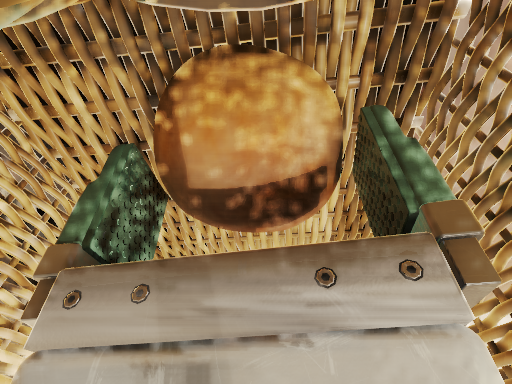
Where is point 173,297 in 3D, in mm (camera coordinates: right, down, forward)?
(-19, 24, 64)

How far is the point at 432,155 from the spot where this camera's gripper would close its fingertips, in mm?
91

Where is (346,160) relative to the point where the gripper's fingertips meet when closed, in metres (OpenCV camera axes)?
(0.056, -0.003, 0.033)

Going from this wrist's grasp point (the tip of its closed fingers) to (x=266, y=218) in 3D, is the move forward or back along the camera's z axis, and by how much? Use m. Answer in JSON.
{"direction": "back", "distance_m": 0.018}

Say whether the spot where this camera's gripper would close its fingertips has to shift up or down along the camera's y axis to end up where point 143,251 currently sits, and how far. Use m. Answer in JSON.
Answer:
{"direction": "down", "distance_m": 0.041}

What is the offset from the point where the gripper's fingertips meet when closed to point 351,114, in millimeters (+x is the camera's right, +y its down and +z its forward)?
(51, -23, 11)

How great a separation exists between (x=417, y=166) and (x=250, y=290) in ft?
0.205

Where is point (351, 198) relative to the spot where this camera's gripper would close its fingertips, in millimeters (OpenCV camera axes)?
(67, 20, 59)

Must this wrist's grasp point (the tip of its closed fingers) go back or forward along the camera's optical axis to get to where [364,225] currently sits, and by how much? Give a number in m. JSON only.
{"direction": "forward", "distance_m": 0.098}

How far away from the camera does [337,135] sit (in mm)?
108

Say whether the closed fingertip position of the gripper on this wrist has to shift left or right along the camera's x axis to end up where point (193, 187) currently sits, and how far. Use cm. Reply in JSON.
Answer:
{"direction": "left", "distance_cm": 2.1}

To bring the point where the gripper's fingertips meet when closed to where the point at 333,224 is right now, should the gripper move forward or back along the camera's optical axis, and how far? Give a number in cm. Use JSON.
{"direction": "forward", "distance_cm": 8.6}

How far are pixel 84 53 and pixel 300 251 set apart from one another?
119mm

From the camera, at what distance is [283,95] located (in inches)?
3.65

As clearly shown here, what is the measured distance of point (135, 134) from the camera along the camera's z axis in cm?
15.7

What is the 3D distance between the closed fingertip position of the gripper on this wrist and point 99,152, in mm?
88

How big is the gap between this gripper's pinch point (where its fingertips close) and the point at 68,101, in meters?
0.093

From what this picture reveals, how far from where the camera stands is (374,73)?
127mm

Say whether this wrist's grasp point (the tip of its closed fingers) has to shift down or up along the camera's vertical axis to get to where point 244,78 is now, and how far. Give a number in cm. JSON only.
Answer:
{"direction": "up", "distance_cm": 2.2}
